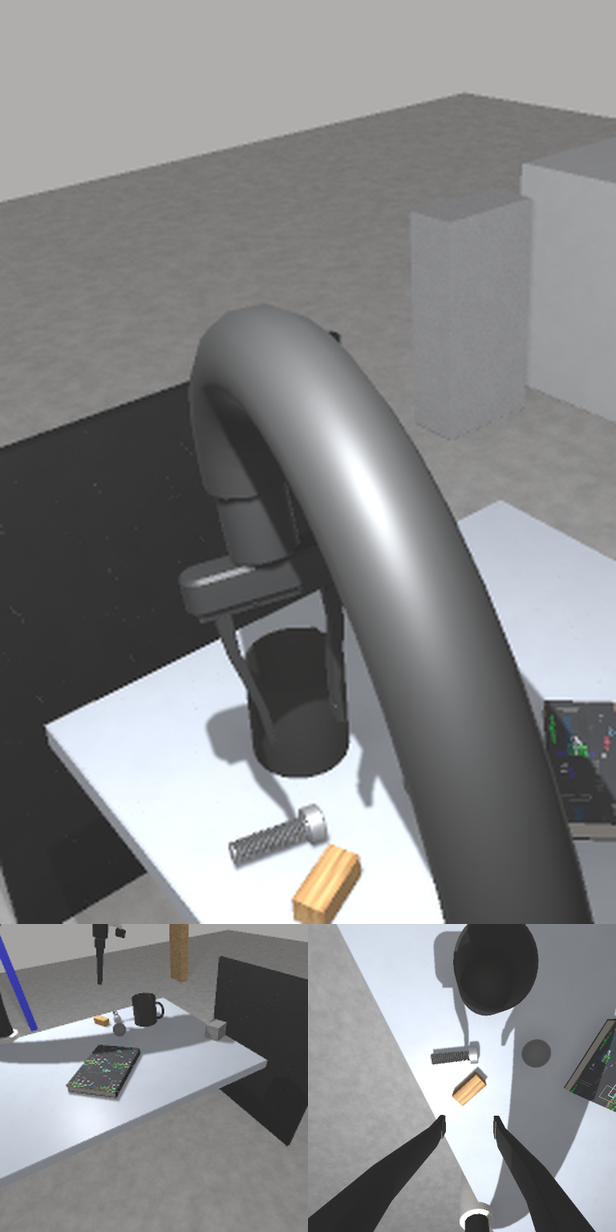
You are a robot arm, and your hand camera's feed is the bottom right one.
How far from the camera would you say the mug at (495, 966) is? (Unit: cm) 25.3 centimetres.
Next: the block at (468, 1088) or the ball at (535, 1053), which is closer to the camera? The ball.
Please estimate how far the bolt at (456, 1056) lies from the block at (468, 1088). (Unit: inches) 2.5 inches.
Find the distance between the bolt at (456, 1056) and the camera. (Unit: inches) 11.2 inches.
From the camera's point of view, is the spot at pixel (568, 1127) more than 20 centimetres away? Yep.
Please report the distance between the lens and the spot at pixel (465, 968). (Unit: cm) 25.7 centimetres.
